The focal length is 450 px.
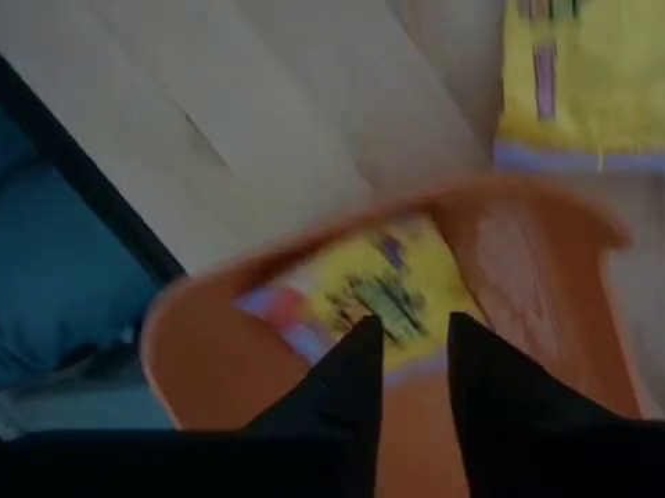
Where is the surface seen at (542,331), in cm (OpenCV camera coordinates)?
(8.7, 3.4, 18.0)

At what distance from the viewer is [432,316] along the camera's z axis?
180 mm

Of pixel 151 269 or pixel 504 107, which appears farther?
pixel 151 269

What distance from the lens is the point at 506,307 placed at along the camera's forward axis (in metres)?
0.181

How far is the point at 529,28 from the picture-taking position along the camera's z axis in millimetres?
138

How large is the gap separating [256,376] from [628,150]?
6.22 inches

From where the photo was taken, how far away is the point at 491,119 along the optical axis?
16.3cm

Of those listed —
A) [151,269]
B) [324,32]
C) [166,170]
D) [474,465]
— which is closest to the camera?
[474,465]

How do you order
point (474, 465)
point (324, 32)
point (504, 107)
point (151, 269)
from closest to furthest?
point (474, 465) < point (504, 107) < point (324, 32) < point (151, 269)

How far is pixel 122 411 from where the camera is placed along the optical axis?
1.861 ft

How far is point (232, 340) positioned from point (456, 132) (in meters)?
0.117

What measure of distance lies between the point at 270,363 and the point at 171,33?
142mm

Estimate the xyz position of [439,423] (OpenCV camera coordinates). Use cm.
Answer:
(5.1, 8.3, 20.9)

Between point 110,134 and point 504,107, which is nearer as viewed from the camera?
point 504,107

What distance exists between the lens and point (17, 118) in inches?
8.86

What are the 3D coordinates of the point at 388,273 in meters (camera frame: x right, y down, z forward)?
(0.022, 0.009, 0.174)

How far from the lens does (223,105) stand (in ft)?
0.635

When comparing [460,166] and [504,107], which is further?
[460,166]

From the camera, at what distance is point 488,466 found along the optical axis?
0.074m

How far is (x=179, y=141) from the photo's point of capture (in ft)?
0.676

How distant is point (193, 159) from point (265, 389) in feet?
0.347

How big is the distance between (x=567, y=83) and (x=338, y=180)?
0.092 meters

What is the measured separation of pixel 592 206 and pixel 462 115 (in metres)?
0.085
